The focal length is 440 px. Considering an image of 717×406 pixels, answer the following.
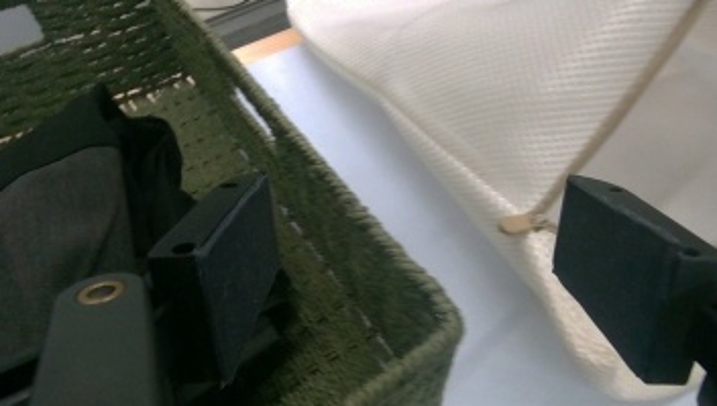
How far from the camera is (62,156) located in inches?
8.15

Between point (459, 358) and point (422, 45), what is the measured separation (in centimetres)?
20.0

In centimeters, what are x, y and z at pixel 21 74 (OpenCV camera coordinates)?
(-26.1, -9.9, 36.2)

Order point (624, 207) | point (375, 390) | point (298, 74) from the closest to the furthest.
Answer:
point (624, 207) → point (375, 390) → point (298, 74)

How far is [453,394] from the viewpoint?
9.77 inches

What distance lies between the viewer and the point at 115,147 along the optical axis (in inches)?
8.29

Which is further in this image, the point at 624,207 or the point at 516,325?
the point at 516,325

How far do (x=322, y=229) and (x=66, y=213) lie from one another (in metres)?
0.117

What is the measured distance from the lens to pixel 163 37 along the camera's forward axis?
15.75 inches

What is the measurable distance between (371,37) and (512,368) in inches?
9.97

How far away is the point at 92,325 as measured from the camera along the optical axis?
0.214 feet

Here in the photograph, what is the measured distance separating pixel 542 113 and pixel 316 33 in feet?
0.829

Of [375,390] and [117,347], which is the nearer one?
[117,347]

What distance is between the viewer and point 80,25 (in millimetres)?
363

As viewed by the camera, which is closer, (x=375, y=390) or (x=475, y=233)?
(x=375, y=390)

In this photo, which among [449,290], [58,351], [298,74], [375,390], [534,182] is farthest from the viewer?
[298,74]

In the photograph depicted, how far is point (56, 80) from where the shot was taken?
1.233 ft

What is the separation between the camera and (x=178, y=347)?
0.078 m

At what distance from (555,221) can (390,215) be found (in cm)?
13.5

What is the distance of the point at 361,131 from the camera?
384mm

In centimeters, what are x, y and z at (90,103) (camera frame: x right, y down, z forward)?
(-13.2, -4.9, 22.7)

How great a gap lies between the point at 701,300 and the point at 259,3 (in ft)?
6.483

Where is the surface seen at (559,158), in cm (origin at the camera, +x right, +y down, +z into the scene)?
(10.2, -2.3, 21.9)
